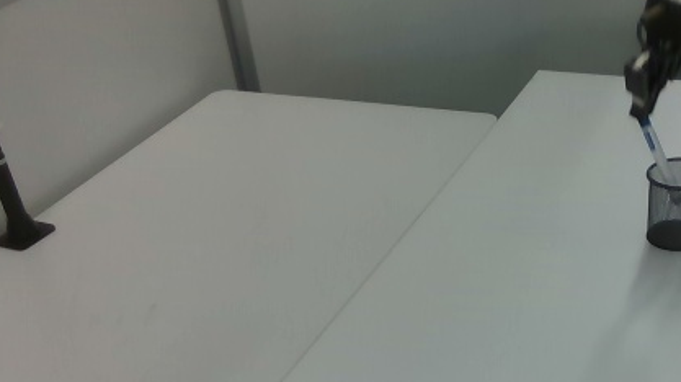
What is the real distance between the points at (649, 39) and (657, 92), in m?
0.100
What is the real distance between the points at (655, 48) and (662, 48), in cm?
1.1
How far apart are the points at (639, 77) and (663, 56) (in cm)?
4.7
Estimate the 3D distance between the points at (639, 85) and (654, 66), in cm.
3.0
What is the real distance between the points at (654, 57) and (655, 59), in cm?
0.6
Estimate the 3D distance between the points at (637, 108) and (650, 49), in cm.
9.3
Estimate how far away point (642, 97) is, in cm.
125.6
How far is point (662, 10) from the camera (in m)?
1.182
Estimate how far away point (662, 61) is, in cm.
123.4
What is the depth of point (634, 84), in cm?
123.8
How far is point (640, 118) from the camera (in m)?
1.306
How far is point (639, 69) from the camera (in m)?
1.213
